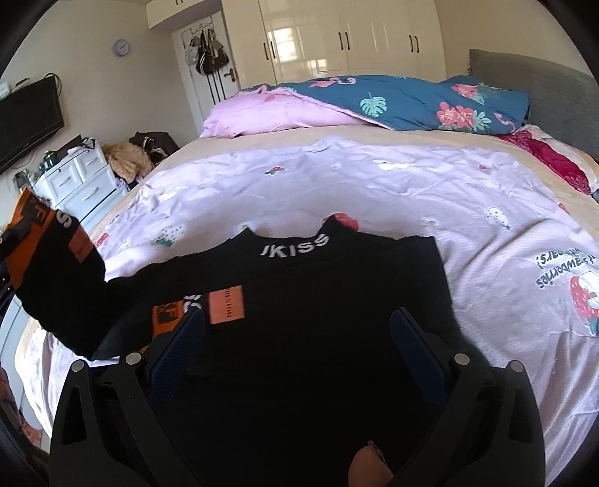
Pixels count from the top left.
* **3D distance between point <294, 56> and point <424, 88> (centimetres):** 186
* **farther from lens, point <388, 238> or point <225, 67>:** point <225, 67>
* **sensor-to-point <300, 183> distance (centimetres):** 46
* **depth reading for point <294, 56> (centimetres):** 182
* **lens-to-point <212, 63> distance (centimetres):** 210
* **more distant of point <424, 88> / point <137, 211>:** point <424, 88>
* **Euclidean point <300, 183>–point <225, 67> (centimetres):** 289
